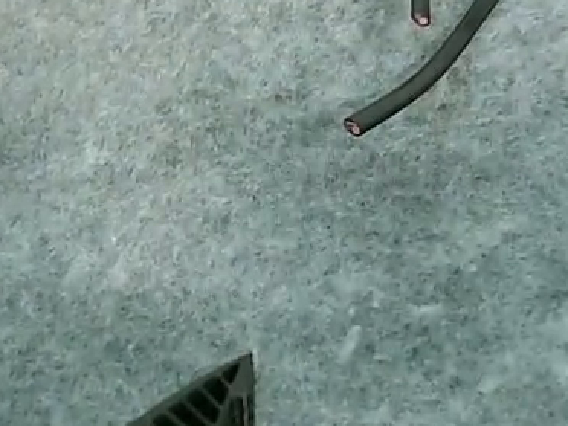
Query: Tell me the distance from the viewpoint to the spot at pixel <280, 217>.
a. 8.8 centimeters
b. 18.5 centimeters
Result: b
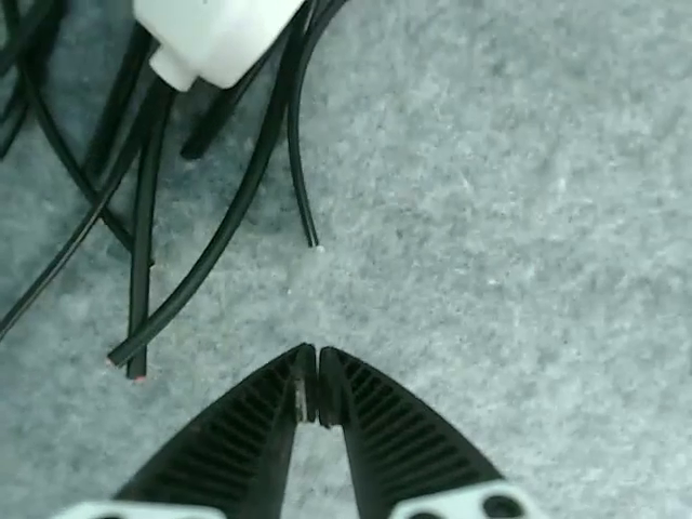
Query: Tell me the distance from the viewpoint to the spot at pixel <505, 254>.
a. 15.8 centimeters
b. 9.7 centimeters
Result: a
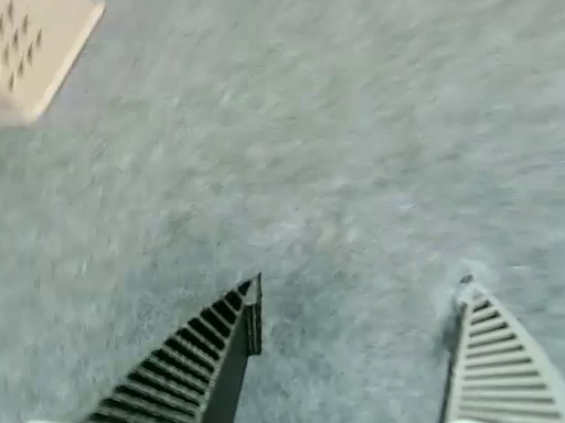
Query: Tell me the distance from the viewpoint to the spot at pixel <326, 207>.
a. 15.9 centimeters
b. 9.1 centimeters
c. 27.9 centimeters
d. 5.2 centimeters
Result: c
